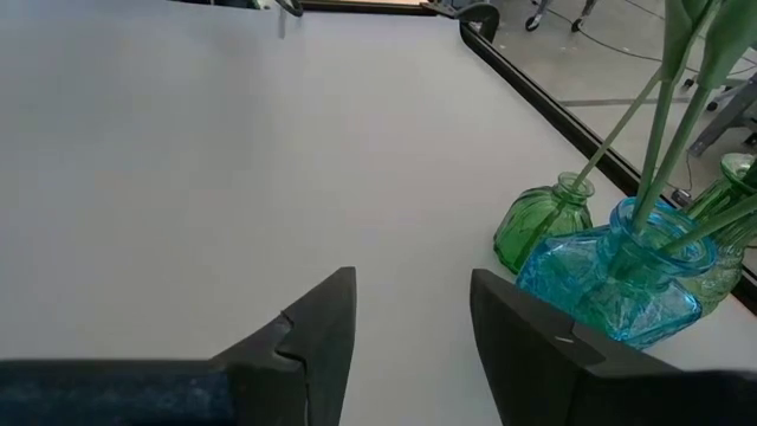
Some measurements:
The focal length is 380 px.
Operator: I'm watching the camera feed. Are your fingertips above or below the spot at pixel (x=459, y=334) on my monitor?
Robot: In the picture, the fingertips are above the spot at pixel (x=459, y=334).
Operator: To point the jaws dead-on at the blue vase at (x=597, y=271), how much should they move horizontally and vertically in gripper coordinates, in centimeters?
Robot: The sideways and vertical offset from the gripper's axis to the blue vase at (x=597, y=271) is 10 centimeters right and 4 centimeters down.
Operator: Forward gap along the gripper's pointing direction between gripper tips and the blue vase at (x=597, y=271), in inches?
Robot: About 3 inches along the axis.
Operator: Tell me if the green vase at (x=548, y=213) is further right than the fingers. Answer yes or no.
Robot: yes
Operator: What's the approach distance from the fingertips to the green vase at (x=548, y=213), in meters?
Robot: Around 0.17 meters forward.
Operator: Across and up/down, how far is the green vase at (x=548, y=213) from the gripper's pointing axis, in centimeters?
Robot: Move the gripper 11 centimeters right and 4 centimeters down.
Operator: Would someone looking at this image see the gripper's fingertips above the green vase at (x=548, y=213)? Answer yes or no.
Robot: No.
